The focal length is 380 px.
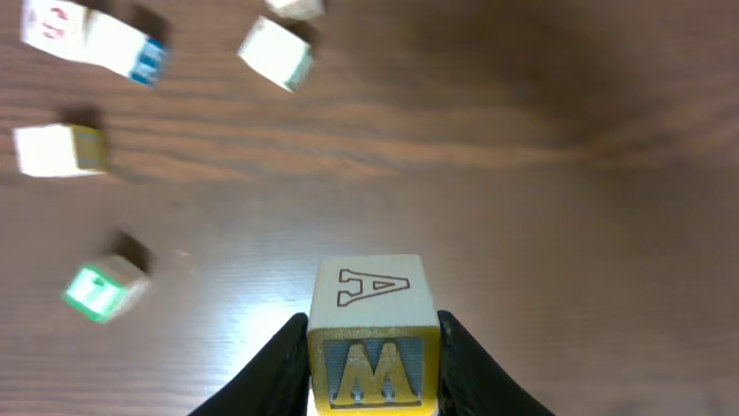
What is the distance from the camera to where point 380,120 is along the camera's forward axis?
0.886 feet

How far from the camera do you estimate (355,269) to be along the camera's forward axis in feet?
0.321

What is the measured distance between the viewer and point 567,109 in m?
0.273

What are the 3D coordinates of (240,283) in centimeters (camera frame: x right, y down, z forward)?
(-9.3, 5.7, 27.6)

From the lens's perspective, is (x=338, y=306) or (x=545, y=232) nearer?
(x=338, y=306)

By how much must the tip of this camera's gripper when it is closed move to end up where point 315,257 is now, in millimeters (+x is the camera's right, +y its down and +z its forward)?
(-37, 2, 181)

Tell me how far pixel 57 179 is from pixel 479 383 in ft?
1.056

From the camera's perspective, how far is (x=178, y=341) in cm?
27.8

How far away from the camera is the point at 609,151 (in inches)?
10.84

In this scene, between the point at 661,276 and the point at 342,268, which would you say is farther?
the point at 661,276

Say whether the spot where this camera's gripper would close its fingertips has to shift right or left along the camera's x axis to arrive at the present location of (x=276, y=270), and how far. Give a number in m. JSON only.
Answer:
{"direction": "left", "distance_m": 0.066}

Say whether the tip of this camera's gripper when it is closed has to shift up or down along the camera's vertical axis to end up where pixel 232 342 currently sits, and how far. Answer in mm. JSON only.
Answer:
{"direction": "down", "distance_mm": 67}

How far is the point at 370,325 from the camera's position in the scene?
78 mm

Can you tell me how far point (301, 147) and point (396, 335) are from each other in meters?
0.211

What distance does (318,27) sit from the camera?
10.42 inches

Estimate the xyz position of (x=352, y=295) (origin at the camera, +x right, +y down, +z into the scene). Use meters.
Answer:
(-0.003, 0.021, 0.088)

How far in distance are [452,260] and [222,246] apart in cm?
17.0

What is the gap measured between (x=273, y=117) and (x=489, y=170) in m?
0.161

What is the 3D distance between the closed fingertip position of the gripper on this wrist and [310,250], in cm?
18.5

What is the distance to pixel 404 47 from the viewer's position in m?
0.267

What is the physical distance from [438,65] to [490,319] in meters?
0.192

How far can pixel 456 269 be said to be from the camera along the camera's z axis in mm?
279

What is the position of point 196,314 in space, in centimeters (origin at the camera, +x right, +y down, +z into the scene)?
(-12.6, 8.1, 27.7)

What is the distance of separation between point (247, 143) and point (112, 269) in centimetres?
12.6
